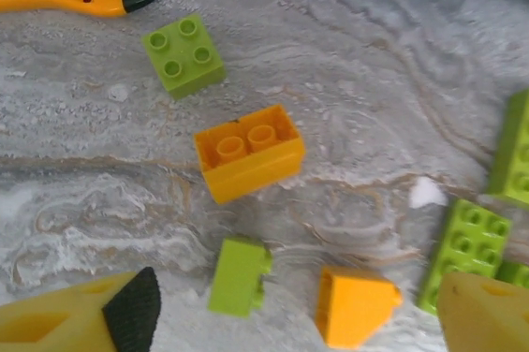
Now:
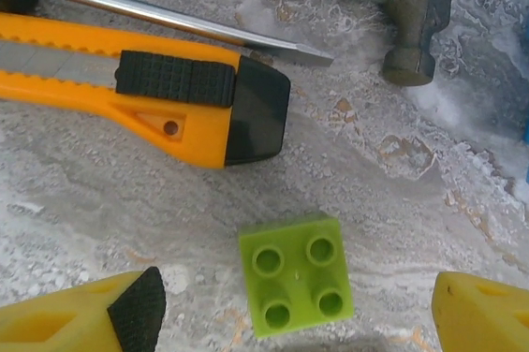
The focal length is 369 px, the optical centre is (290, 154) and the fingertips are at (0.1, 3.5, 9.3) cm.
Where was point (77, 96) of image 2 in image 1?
out of view
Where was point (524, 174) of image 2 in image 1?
out of view
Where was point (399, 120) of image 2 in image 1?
out of view
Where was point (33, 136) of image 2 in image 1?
[7, 33]
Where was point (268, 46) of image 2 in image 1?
out of view
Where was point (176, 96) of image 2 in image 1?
out of view
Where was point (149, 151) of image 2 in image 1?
[81, 23]
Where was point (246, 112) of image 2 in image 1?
out of view
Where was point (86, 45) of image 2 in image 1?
out of view
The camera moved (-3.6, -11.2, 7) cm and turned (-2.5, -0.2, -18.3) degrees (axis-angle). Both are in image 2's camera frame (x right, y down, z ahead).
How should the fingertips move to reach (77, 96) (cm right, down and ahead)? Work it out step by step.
Same point in image 1: out of view, so can't triangulate
Depth ≈ 11.2 cm
Right of the camera = (x − centre x) × depth ÷ focal length = (77 − 290) × 11.2 ÷ 369 = -6.5 cm
Down from the camera = (y − centre y) × depth ÷ focal length = (96 − 154) × 11.2 ÷ 369 = -1.8 cm
From the fingertips = (right, down, depth) − fingertips = (-6.5, -1.8, 11.2) − (0.1, 3.5, 9.3) = (-6.6, -5.3, 1.9) cm
Between the fingers? no
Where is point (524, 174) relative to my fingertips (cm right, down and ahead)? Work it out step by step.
Same point in image 1: out of view, so can't triangulate
Depth ≈ 14.4 cm
Right of the camera ≈ 9.3 cm
Down from the camera ≈ 0.8 cm
From the fingertips = (right, down, depth) − fingertips = (9.3, 0.8, 14.4) − (0.1, 3.5, 9.3) = (9.2, -2.7, 5.1) cm
Between the fingers? no
